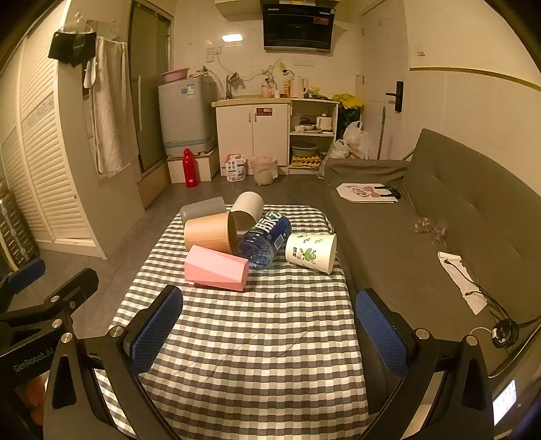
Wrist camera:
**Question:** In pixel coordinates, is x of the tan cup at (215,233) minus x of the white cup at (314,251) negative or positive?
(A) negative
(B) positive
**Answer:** A

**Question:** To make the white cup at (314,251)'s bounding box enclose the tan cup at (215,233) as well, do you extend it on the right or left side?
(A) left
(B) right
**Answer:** A

